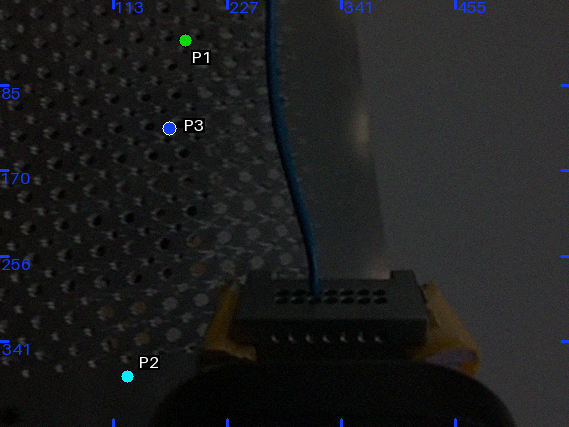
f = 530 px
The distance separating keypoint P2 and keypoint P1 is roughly 227 millimetres.
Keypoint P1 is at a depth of 376 millimetres.
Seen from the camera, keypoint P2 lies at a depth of 351 millimetres.
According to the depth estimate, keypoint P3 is 369 millimetres from the camera.
